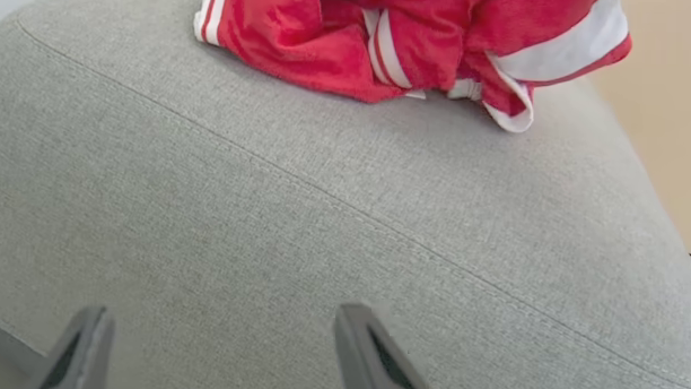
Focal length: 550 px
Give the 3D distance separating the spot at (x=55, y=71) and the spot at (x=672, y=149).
156.9 cm.
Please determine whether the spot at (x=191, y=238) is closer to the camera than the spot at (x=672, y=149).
Yes.
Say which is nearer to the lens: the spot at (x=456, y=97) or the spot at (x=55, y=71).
The spot at (x=55, y=71).
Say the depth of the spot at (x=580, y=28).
38.7 cm.
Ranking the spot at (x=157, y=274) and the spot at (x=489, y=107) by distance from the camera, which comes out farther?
The spot at (x=489, y=107).
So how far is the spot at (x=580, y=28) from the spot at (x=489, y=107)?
6.6 cm.
